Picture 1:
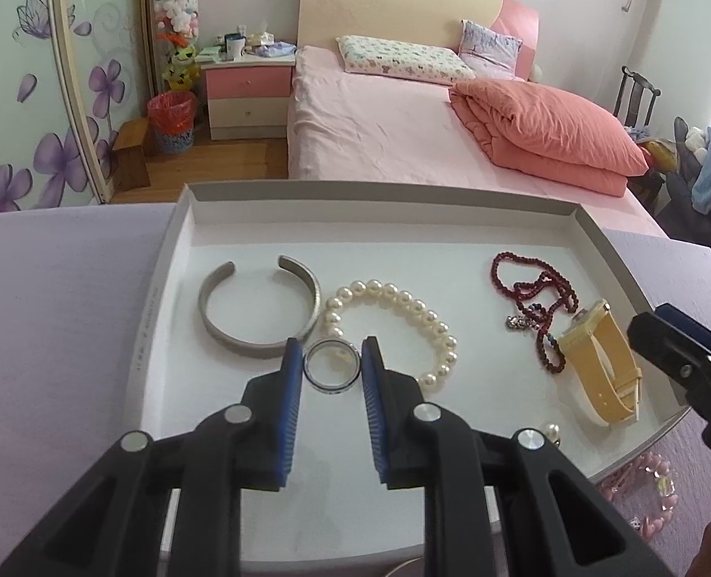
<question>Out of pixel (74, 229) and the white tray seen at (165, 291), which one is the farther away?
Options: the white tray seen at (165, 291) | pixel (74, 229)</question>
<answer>pixel (74, 229)</answer>
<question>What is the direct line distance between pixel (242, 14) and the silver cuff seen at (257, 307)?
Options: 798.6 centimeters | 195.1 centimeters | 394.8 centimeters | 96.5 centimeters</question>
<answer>195.1 centimeters</answer>
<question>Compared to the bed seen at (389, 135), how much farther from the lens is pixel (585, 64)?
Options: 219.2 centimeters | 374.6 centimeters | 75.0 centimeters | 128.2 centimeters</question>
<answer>75.0 centimeters</answer>
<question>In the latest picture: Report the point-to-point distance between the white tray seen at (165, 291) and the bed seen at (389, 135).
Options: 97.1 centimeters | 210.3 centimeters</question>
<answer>97.1 centimeters</answer>
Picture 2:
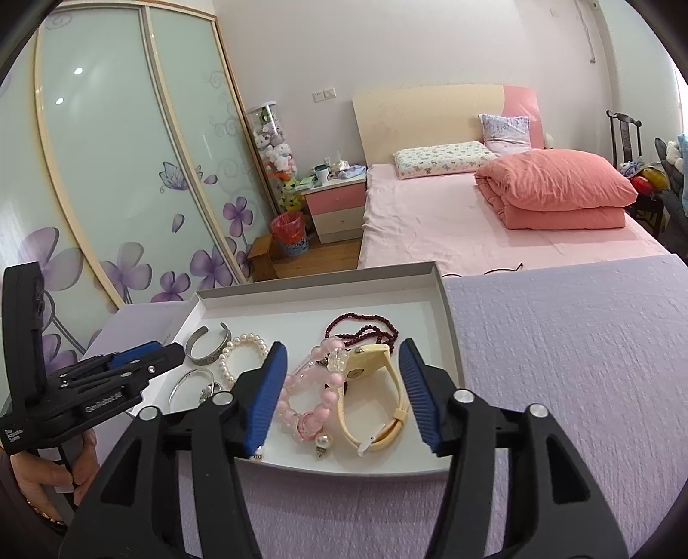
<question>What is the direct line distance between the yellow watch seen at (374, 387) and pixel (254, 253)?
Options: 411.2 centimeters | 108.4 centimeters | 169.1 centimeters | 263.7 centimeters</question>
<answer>169.1 centimeters</answer>
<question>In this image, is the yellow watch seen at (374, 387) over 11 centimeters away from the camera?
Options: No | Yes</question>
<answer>Yes</answer>
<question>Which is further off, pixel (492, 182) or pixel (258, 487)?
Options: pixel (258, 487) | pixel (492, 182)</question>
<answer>pixel (492, 182)</answer>
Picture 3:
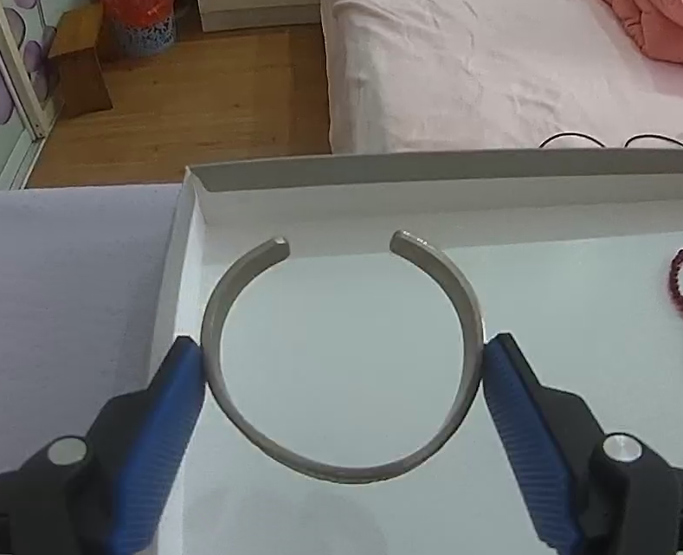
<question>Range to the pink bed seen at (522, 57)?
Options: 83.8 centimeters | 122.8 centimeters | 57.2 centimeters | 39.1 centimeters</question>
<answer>83.8 centimeters</answer>
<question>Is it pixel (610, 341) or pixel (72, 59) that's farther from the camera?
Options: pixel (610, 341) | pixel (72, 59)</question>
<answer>pixel (72, 59)</answer>
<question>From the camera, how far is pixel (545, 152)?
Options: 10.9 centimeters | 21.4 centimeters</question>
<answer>21.4 centimeters</answer>
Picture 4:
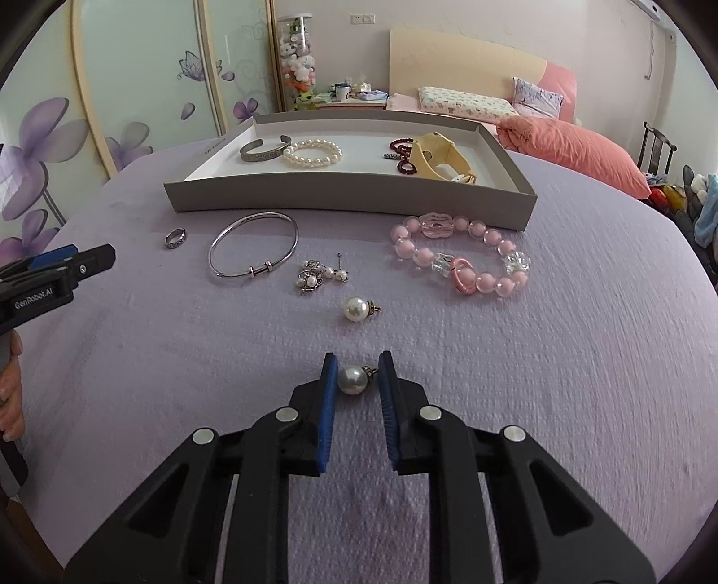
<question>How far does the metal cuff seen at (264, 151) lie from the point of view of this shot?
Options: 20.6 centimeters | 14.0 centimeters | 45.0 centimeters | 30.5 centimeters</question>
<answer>30.5 centimeters</answer>
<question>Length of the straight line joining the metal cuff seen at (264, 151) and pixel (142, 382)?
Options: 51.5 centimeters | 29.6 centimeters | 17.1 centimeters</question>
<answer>29.6 centimeters</answer>
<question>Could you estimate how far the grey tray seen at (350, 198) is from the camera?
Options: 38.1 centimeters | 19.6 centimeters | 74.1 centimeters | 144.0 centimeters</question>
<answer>19.6 centimeters</answer>
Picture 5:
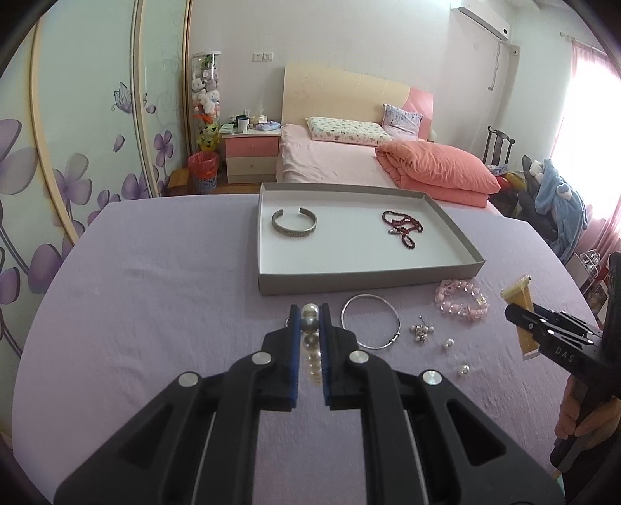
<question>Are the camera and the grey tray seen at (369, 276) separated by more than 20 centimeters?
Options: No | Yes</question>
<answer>Yes</answer>
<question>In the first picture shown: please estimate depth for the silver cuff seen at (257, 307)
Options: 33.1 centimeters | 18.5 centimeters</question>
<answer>18.5 centimeters</answer>
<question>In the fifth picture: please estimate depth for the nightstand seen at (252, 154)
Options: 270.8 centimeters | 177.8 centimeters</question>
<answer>177.8 centimeters</answer>
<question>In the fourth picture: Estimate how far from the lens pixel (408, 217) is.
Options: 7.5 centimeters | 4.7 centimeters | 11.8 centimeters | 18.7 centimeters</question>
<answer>18.7 centimeters</answer>
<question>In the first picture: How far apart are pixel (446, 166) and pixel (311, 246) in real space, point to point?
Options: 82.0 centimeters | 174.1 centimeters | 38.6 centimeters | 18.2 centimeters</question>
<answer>82.0 centimeters</answer>
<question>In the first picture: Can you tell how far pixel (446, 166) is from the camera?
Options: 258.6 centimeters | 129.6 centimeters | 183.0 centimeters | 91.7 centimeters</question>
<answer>91.7 centimeters</answer>
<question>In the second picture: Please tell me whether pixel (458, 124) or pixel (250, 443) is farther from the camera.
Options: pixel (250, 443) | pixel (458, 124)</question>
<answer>pixel (458, 124)</answer>
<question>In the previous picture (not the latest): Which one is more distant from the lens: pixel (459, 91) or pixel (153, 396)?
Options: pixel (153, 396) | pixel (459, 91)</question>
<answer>pixel (459, 91)</answer>
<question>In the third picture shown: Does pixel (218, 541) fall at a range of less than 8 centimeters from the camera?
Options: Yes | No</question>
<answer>No</answer>
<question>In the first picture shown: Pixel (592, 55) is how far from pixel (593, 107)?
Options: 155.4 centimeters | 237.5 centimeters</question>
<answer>155.4 centimeters</answer>
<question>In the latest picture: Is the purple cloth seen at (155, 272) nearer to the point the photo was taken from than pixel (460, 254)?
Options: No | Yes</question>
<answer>Yes</answer>
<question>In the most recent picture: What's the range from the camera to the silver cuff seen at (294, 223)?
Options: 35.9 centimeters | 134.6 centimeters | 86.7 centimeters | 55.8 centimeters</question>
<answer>35.9 centimeters</answer>
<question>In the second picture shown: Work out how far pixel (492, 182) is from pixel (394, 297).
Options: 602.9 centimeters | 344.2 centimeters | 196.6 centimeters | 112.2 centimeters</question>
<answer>112.2 centimeters</answer>
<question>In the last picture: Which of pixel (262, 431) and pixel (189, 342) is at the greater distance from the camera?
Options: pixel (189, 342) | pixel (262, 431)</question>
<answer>pixel (189, 342)</answer>
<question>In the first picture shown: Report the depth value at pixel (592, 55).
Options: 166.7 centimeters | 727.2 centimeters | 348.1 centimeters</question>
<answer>166.7 centimeters</answer>
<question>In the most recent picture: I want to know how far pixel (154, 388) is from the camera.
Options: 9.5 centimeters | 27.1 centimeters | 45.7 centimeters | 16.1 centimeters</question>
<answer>16.1 centimeters</answer>
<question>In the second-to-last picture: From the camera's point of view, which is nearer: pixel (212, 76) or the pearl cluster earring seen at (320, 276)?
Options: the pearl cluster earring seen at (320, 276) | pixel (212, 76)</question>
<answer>the pearl cluster earring seen at (320, 276)</answer>
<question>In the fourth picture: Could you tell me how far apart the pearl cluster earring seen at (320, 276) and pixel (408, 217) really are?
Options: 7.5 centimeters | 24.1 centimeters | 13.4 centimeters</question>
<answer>7.5 centimeters</answer>
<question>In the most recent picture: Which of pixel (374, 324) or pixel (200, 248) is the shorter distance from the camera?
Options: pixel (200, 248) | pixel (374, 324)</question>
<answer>pixel (374, 324)</answer>
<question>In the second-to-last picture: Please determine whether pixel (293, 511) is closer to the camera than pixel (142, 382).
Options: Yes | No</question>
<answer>Yes</answer>
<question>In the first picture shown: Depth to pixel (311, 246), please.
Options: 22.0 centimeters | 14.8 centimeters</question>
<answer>22.0 centimeters</answer>
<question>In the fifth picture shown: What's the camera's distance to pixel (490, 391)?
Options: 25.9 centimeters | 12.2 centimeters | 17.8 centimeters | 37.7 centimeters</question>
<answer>17.8 centimeters</answer>
